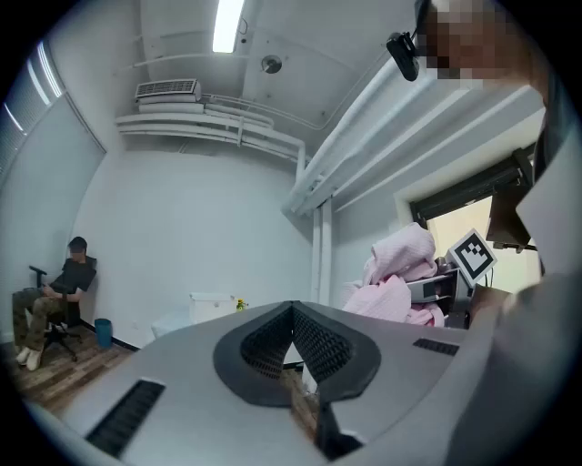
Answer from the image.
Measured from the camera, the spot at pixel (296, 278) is 159.1 cm away.
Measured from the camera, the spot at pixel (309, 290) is 160.7 cm away.
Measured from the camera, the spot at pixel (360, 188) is 127.0 cm away.
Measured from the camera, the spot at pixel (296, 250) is 167.7 cm away.
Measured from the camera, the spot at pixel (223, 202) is 151.2 cm away.
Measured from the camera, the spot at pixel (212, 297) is 103.2 cm away.
